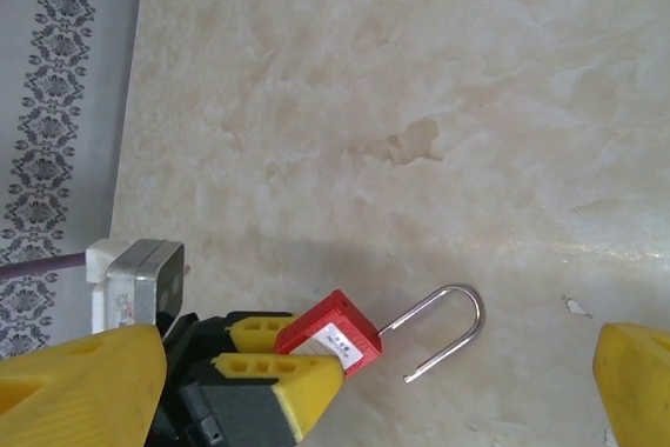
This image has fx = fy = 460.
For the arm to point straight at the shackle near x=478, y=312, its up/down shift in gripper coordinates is 9.7 centimetres down.
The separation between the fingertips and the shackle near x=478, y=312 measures 16.0 centimetres.
